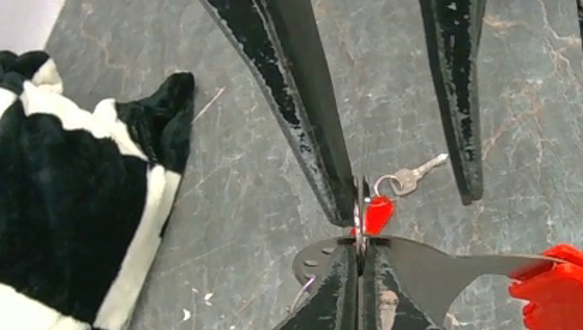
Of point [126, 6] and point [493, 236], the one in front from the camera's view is point [493, 236].
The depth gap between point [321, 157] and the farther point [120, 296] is 0.416 m.
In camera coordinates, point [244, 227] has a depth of 0.563 m.
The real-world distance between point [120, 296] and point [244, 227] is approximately 0.120 m.
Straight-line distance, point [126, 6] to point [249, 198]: 0.418 m.
